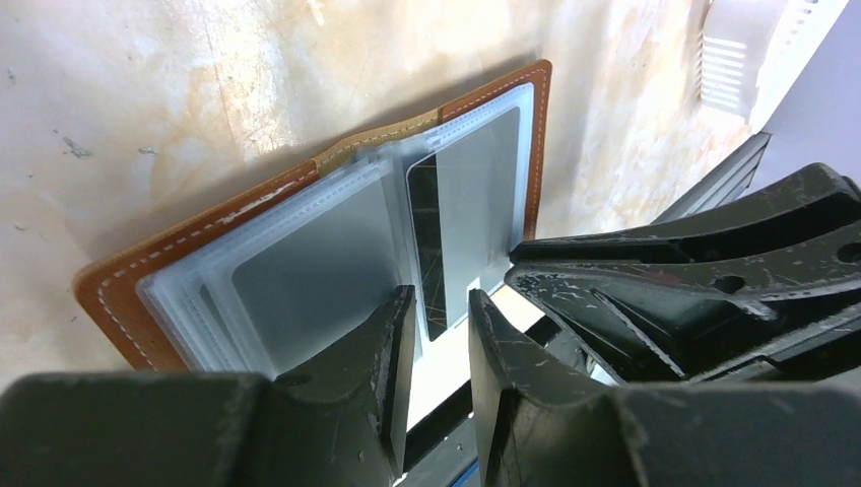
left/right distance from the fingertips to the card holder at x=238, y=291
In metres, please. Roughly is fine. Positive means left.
0.05

